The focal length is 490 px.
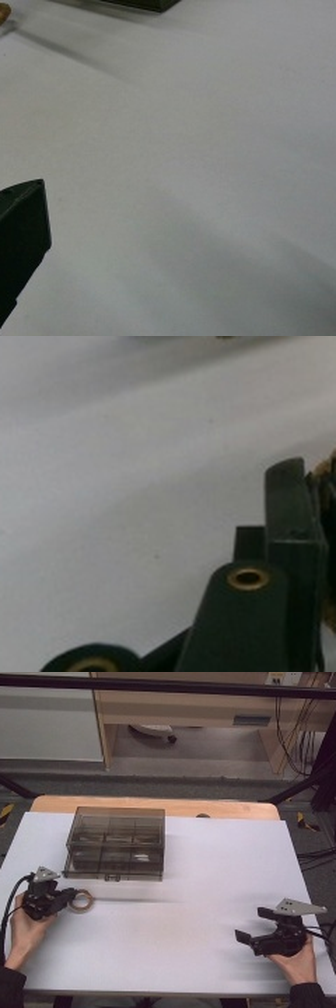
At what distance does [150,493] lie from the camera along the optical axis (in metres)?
0.131

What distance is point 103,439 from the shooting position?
138 mm

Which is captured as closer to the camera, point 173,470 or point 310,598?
point 310,598

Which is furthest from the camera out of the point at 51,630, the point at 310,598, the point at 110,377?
the point at 110,377

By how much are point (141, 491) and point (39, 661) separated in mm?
45

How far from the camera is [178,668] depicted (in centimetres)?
5.7

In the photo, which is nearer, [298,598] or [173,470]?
[298,598]

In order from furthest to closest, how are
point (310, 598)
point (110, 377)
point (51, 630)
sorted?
1. point (110, 377)
2. point (51, 630)
3. point (310, 598)

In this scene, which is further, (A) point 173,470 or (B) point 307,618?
(A) point 173,470

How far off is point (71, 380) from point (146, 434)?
0.029m

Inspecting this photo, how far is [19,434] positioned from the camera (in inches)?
5.55

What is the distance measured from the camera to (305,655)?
0.255ft

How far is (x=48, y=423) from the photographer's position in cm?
14.2

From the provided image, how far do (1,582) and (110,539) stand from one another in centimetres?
2.6

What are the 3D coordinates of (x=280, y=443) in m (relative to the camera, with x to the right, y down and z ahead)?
(0.031, -0.017, 0.133)

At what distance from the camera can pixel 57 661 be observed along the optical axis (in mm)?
63

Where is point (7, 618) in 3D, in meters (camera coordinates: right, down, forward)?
(-0.035, 0.026, 0.121)

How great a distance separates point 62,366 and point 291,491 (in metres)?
0.089

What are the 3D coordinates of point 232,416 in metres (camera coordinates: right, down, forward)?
(0.019, -0.025, 0.138)

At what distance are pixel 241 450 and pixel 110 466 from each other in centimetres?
3.5

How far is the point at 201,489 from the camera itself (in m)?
0.130

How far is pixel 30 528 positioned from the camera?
5.11 inches
